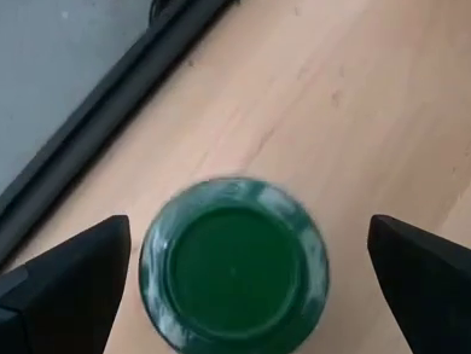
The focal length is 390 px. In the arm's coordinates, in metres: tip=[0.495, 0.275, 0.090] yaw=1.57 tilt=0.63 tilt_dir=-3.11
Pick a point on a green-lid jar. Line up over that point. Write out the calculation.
Green-lid jar: pixel (233, 270)
Where the gripper would land: (248, 239)
Error right in the picture ~ -0.005 m
Error up in the picture ~ -0.009 m
Picture right, in the arm's axes = (cos(yaw), sin(yaw)) = (cos(1.57), sin(1.57)) = (0.001, 1.000)
Picture up, in the arm's axes = (-sin(yaw), cos(yaw)) = (-1.000, 0.001)
Move = error right * picture right + error up * picture up = -0.005 * (0.001, 1.000) + (-0.009) * (-1.000, 0.001) = (0.009, -0.005) m
Target = tip + move = (0.495, 0.275) + (0.009, -0.005) = (0.504, 0.270) m
Distance to move = sqrt(0.009**2 + (-0.005)**2) = 0.010 m
Lined up already (within 0.02 m)? 0.010 < 0.02, so yes
